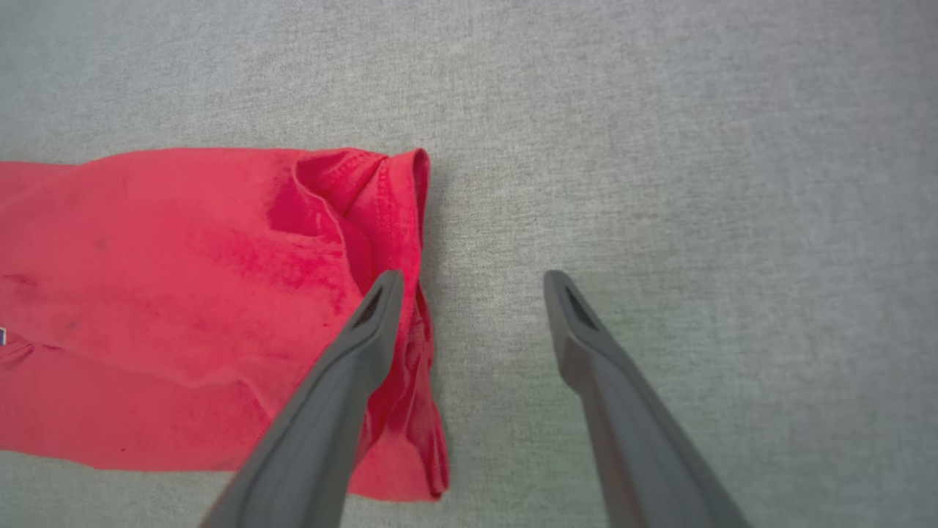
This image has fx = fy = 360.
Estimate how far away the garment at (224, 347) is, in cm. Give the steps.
True size ≈ 13.3 cm
Endpoints: (224, 149), (224, 469)
Size in pixels = 469 − 149 = 320 px
Depth = focal length × true size / size in pixels = 360 × 13.3 / 320 = 15.0 cm
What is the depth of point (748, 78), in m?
0.13
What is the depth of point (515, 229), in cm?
13.5
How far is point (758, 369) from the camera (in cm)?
11.5
